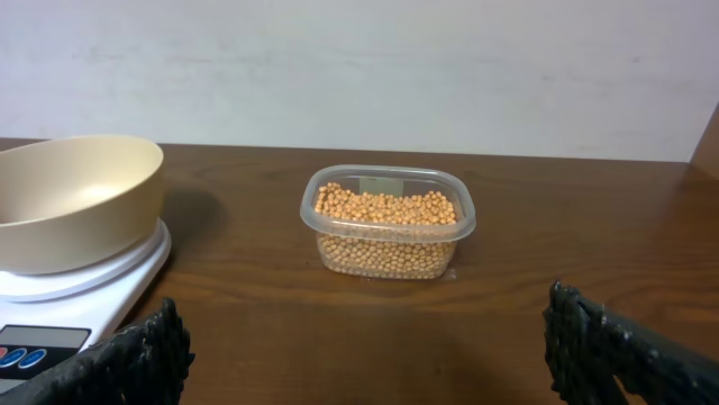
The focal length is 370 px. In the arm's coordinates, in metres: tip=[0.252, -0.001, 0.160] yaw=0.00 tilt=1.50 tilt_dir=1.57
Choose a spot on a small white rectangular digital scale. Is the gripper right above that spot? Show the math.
Small white rectangular digital scale: pixel (63, 308)
Going straight down, the gripper lands: below the picture
Gap right in the picture ≈ -0.226 m
Gap up in the picture ≈ 0.140 m
Picture right, in the arm's axes = (cos(yaw), sin(yaw)) = (cos(0.00), sin(0.00)) = (1.000, 0.000)
Picture up, in the arm's axes = (-sin(yaw), cos(yaw)) = (0.000, 1.000)
Move = gap right × picture right + gap up × picture up = -0.226 × (1.000, 0.000) + 0.140 × (0.000, 1.000) = (-0.226, 0.140) m
Goal = tip + move = (0.252, -0.001) + (-0.226, 0.140) = (0.026, 0.139) m
Distance to move = √((-0.226)² + 0.140²) = 0.266 m
Lined up (within 0.02 m)? 0.266 ≥ 0.02, so no
